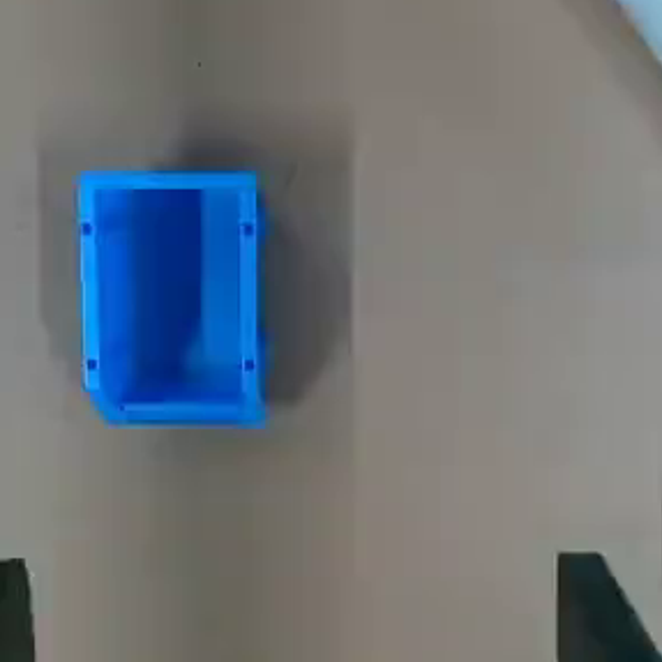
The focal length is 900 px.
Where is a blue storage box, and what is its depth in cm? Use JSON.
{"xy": [171, 238], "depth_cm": 64.1}
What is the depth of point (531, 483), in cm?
65.9
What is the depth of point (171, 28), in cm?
62.4
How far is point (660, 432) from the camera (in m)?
0.652
